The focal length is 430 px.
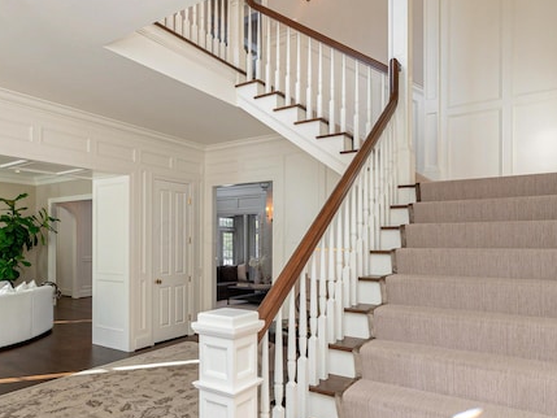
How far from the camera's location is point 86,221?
32.5 ft

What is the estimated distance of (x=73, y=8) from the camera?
9.02 feet

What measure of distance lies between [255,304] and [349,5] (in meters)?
5.92

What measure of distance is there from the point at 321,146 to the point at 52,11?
2527 mm

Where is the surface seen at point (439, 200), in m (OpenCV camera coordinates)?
(1.21, -0.06, 3.44)

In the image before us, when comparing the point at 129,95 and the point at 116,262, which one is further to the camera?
the point at 116,262

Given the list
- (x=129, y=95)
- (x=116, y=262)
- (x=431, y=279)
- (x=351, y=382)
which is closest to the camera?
(x=351, y=382)

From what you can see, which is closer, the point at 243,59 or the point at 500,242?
the point at 500,242

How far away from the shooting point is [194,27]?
414 cm

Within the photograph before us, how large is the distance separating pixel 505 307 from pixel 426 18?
404cm

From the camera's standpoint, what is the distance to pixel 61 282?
31.3 feet

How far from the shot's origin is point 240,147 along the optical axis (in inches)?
249

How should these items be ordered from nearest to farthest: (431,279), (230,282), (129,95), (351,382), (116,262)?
(351,382) < (431,279) < (129,95) < (116,262) < (230,282)

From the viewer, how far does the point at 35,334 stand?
5522 mm

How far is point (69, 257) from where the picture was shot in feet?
31.3

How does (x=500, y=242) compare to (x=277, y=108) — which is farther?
(x=277, y=108)

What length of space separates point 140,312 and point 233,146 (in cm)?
269

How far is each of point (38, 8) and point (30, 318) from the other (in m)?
4.20

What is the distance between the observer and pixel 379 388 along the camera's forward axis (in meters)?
2.05

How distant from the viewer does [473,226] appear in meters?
2.87

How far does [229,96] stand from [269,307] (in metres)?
3.26

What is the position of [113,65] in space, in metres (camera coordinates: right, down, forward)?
(-1.39, -1.20, 3.58)

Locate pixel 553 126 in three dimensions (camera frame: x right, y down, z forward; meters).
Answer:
(2.64, -0.79, 4.52)
